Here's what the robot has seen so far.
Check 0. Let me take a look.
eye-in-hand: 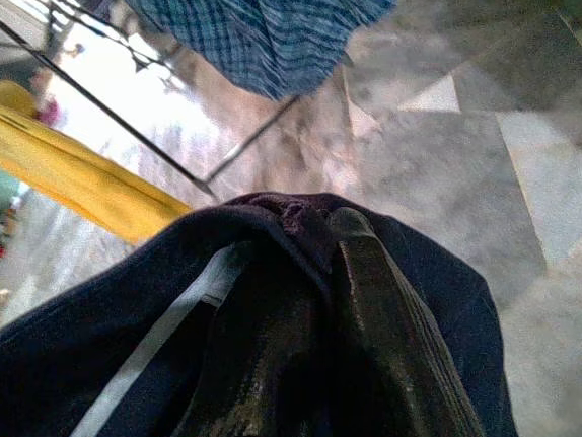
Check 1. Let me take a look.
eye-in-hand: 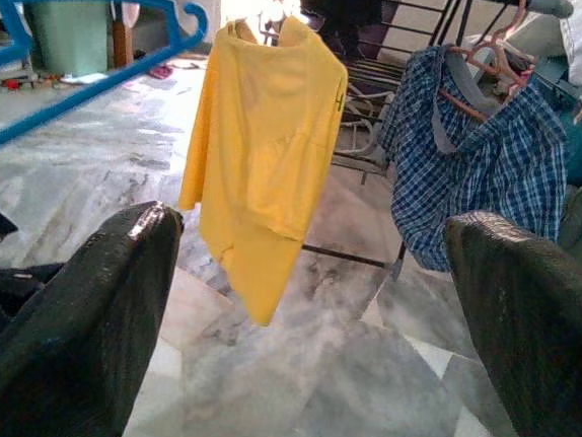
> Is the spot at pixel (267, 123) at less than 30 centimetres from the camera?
no
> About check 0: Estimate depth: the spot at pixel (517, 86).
about 81.8 centimetres
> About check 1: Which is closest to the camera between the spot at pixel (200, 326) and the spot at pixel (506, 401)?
the spot at pixel (506, 401)
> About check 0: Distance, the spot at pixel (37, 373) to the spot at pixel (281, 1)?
about 44.7 centimetres
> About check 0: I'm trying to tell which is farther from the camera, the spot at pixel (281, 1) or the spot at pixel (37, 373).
the spot at pixel (281, 1)
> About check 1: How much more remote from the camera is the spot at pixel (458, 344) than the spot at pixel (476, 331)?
about 104.3 centimetres
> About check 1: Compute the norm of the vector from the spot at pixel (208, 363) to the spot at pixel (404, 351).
about 50.0 centimetres
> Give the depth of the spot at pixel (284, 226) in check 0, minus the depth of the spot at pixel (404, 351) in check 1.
-101.1 centimetres
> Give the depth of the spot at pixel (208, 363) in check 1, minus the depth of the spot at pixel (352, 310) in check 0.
89.5 centimetres
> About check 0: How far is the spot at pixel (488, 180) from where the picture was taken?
about 79.1 centimetres
